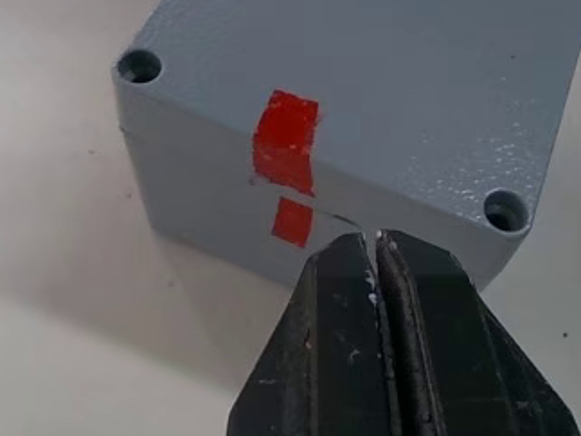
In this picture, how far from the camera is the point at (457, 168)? Approximately 12.0 cm.
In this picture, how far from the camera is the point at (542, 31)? Approximately 13.6 cm.
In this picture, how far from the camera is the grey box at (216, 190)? Approximately 14.0 cm.
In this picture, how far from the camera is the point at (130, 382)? Approximately 15.5 cm.
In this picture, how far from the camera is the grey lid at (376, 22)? Approximately 13.3 cm.
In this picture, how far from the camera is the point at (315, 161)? Approximately 11.9 cm.
